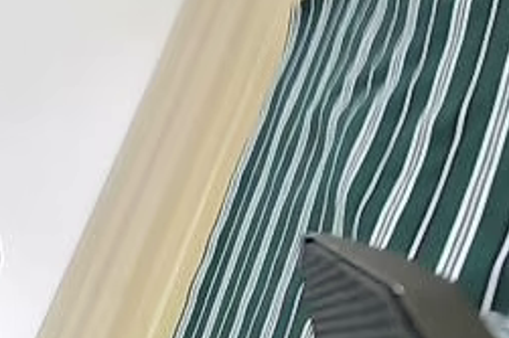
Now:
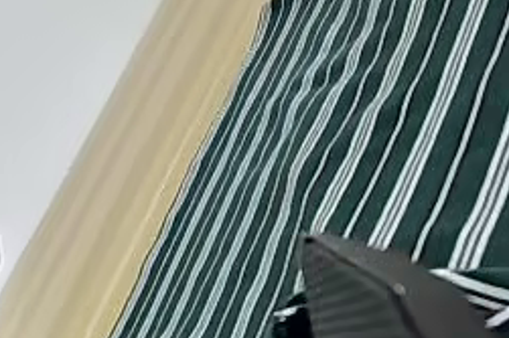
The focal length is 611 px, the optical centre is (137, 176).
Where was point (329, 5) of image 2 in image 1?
[363, 5]
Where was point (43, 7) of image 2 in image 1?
[60, 31]
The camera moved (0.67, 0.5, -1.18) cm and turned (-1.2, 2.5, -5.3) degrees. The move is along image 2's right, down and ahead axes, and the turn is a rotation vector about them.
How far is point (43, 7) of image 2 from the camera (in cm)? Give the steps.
Match in image 1: (60, 31)
Lens distortion: small
With the camera's turn undone = (60, 31) rotated by (1.2, -2.5, 5.3) degrees = (47, 9)
Disparity in x = 47 - 43 = 4 px, too small to triangulate
Depth: about 76.4 cm
